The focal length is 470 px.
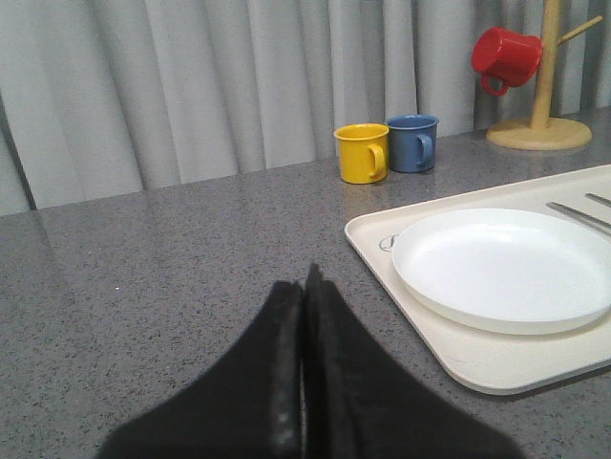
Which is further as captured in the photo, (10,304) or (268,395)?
(10,304)

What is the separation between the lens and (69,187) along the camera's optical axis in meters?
0.697

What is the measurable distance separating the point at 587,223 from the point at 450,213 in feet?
0.464

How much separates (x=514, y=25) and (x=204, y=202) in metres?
0.592

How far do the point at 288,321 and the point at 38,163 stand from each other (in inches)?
27.50

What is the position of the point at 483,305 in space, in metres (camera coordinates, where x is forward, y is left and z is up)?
(0.385, -0.145, -0.079)

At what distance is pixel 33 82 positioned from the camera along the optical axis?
63.2cm

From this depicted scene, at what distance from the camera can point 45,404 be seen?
338 mm

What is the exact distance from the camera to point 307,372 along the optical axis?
0.318 feet

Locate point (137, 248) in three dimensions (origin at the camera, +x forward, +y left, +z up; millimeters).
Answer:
(553, 198, -47)

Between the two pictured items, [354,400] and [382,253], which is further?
[382,253]

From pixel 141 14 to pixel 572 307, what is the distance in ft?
2.015

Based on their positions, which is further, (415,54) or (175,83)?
(415,54)

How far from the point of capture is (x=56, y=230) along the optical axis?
623 millimetres

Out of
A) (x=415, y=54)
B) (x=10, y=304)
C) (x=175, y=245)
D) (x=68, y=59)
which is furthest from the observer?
(x=415, y=54)

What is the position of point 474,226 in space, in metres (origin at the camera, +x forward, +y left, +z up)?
(0.499, -0.179, -0.019)

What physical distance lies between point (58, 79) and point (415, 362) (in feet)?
1.914

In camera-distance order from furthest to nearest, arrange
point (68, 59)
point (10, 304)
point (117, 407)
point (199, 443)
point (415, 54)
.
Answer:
point (415, 54) > point (68, 59) > point (10, 304) > point (117, 407) > point (199, 443)

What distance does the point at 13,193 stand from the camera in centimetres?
68.7

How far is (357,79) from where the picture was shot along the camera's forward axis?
2.435 feet

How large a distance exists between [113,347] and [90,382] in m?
0.038

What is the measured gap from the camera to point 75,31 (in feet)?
2.032

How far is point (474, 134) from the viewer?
82.8 cm
